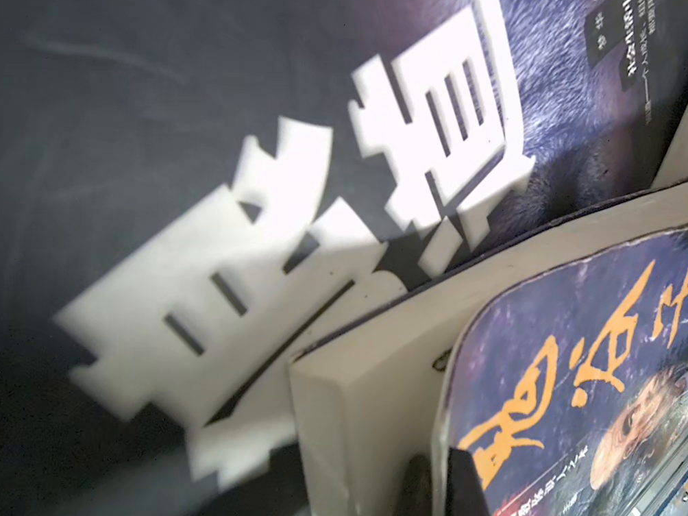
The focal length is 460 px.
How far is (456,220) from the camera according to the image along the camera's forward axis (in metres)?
0.097

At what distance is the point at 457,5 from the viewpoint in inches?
3.27

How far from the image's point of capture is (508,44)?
9.4 centimetres

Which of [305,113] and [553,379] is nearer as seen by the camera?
[305,113]

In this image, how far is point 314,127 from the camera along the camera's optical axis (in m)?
0.072

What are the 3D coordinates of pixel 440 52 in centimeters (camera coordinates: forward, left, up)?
(8.3, -1.9, 3.7)

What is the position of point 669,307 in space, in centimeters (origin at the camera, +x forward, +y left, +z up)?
(12.3, -9.8, -1.4)

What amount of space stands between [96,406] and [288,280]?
0.027m

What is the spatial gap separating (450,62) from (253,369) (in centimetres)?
6.2

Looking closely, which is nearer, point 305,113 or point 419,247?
point 305,113

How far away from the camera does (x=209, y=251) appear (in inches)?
2.64

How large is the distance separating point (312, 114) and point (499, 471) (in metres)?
0.084

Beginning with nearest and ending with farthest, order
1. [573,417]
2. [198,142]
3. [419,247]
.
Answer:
[198,142] → [419,247] → [573,417]

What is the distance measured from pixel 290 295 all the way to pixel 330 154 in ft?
0.072

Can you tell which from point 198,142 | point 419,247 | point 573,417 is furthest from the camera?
point 573,417

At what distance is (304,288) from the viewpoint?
7.9 centimetres

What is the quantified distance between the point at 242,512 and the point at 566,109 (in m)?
0.111

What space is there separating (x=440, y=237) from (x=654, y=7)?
0.108 meters

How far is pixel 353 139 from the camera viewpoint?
7.7 centimetres

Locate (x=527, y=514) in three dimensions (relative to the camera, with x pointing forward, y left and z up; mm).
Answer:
(124, -51, -66)

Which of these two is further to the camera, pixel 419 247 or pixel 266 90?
pixel 419 247

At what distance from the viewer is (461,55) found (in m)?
0.087

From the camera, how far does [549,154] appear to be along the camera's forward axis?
114 mm
